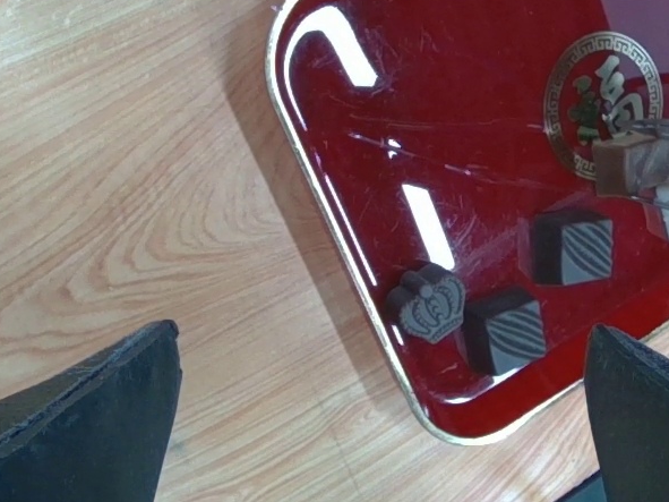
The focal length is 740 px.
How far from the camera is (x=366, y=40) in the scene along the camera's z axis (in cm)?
23.8

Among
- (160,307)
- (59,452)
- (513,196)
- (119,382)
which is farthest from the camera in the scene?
(513,196)

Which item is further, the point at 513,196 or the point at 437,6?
the point at 513,196

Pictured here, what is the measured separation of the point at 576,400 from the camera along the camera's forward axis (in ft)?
0.965

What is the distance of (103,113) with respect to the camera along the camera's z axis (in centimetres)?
22.0

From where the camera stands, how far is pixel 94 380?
0.360 ft

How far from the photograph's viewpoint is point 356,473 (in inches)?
10.51

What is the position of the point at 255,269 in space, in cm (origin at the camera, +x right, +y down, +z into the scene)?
(-2.5, 0.6, 24.3)

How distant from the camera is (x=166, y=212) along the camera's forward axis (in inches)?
9.08

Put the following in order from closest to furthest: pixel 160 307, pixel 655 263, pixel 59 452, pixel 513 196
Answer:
pixel 59 452, pixel 160 307, pixel 513 196, pixel 655 263

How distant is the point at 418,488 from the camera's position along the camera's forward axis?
10.88 inches

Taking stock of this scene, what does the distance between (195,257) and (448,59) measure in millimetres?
107

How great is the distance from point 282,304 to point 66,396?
14.5 centimetres

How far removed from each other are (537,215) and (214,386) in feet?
0.427

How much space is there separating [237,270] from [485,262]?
0.090m

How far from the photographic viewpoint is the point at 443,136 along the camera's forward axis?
252mm

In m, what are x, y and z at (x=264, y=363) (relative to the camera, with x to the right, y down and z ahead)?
(-0.023, 0.038, 0.249)

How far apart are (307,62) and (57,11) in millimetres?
73

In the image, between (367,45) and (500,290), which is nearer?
(367,45)

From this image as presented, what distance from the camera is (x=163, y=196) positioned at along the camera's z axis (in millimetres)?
230

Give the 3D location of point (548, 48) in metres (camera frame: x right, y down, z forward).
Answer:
(0.077, -0.073, 0.259)

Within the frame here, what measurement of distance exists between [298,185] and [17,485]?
166mm
